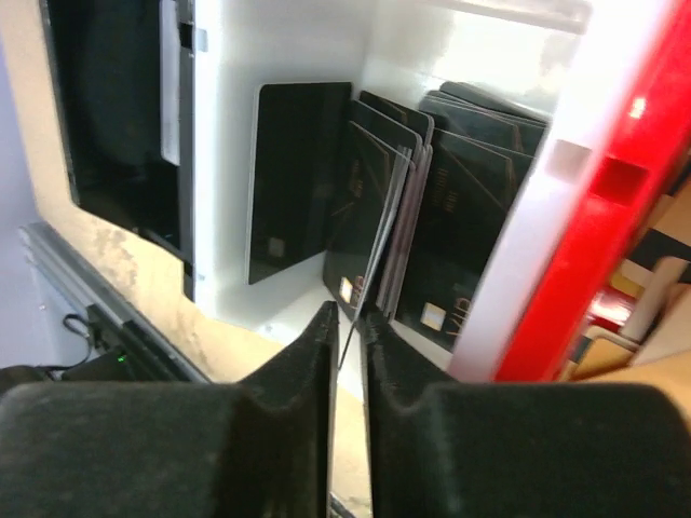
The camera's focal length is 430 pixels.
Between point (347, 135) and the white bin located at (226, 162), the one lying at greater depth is point (347, 135).
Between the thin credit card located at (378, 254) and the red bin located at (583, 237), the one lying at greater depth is the thin credit card.
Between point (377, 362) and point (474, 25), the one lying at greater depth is point (474, 25).
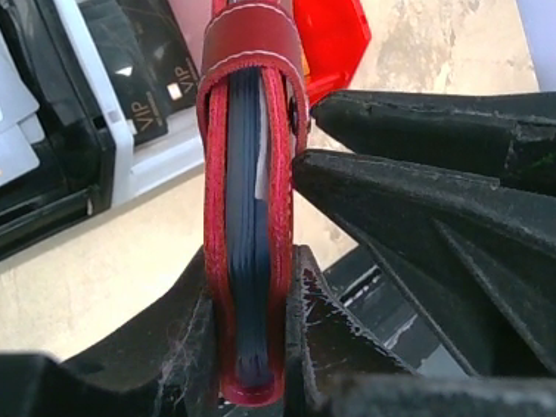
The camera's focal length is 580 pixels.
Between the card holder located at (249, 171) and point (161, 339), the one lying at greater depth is the card holder located at (249, 171).
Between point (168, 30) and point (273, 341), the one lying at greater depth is point (168, 30).
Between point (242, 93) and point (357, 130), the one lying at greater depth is point (357, 130).
